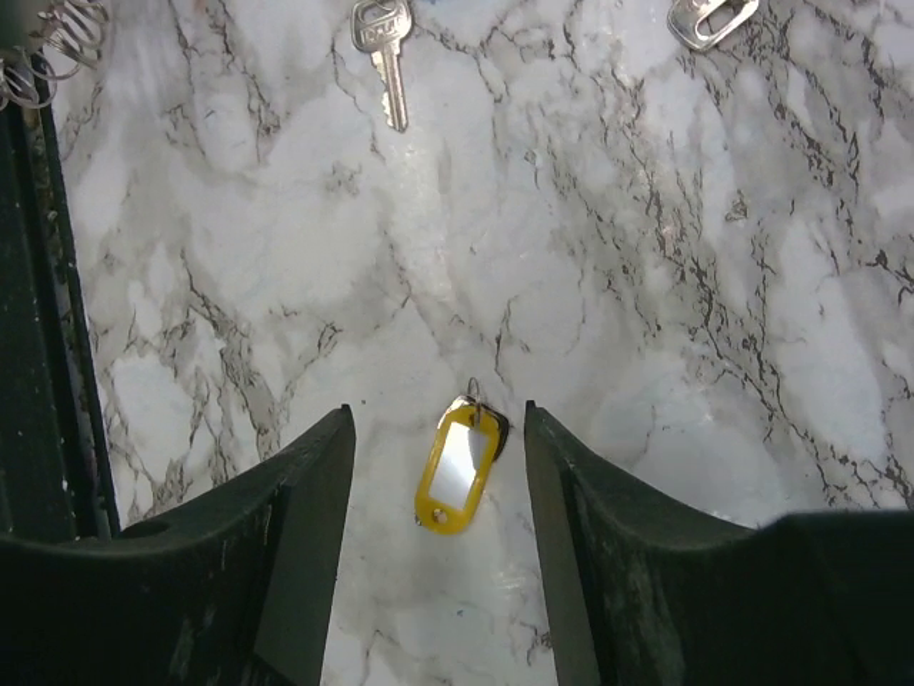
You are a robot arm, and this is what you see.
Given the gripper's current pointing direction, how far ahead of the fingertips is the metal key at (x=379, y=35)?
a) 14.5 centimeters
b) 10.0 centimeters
a
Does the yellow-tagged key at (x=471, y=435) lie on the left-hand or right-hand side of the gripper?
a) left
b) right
b
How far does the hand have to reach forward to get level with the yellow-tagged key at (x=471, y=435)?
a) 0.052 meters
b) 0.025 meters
b
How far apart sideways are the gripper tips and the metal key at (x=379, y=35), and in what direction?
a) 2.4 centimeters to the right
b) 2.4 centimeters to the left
b
